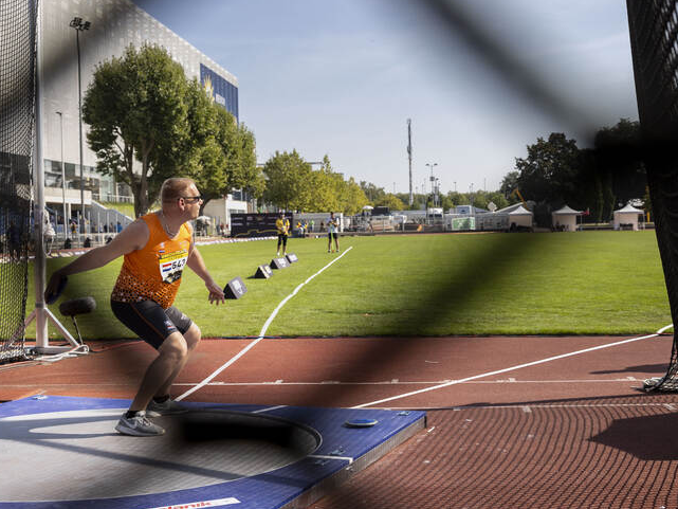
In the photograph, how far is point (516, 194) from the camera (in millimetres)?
730

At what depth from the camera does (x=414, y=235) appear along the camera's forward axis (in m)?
1.84

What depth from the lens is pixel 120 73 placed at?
1.04 m

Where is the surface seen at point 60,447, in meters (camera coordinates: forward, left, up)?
(4.32, 1.60, -1.11)

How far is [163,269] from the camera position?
13.6ft

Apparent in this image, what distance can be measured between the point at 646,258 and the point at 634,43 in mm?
24233

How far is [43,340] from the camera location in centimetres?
875

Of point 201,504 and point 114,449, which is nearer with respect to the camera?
point 201,504

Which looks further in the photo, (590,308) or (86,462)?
(590,308)

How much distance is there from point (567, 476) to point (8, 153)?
3.40 m

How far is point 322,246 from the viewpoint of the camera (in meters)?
35.1

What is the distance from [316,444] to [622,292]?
14.1m

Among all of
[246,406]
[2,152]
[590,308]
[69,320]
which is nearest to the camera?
[2,152]

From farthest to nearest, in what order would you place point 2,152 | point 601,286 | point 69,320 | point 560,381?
point 601,286 > point 69,320 > point 560,381 > point 2,152

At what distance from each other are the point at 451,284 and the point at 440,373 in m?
6.83

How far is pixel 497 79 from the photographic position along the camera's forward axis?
58 cm

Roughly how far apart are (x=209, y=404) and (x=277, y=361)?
3.10 metres

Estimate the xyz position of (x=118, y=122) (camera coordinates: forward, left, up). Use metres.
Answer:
(1.24, 0.36, 0.22)

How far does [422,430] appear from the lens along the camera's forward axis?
16.8 ft

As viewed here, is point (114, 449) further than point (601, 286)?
No

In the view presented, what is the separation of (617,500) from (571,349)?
5.16 metres

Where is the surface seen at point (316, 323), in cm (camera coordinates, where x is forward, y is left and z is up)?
(1151, 34, -107)

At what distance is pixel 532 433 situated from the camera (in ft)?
16.4
